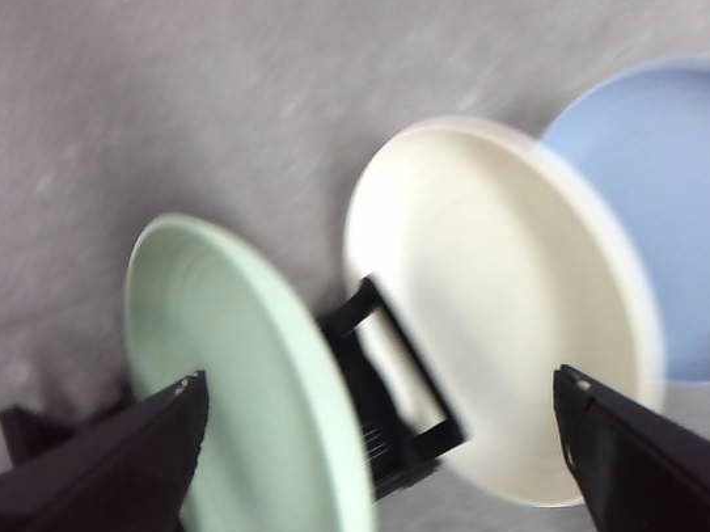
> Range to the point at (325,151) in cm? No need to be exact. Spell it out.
forty-seven centimetres
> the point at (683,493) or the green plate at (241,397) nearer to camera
the point at (683,493)
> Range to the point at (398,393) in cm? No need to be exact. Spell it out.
thirty-five centimetres
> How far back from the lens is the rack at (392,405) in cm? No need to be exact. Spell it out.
thirty-five centimetres
